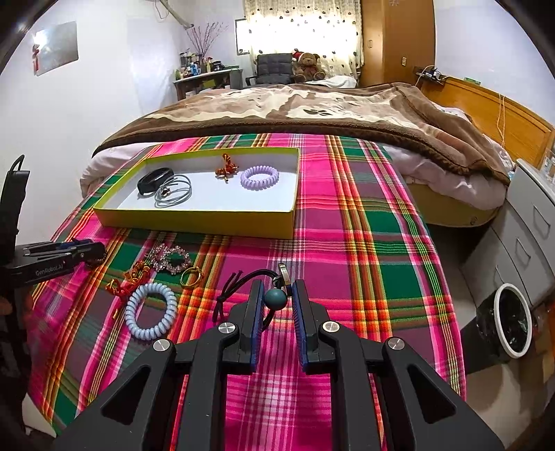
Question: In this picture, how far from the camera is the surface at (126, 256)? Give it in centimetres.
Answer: Looking through the camera, the surface at (126, 256) is about 19.9 centimetres away.

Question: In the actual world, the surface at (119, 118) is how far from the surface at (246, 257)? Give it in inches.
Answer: The distance separating the surface at (119, 118) and the surface at (246, 257) is roughly 76.6 inches.

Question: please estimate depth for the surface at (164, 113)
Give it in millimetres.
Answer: From the viewpoint of this photo, the surface at (164, 113) is 805 millimetres away.

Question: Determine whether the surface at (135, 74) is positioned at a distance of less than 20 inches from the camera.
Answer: No.

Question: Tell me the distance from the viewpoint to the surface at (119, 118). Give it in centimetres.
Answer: Relative to the camera, the surface at (119, 118) sits at a depth of 125.0 centimetres.

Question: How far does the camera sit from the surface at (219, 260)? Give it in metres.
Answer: Along the camera's viewing axis, the surface at (219, 260) is 0.193 metres out.

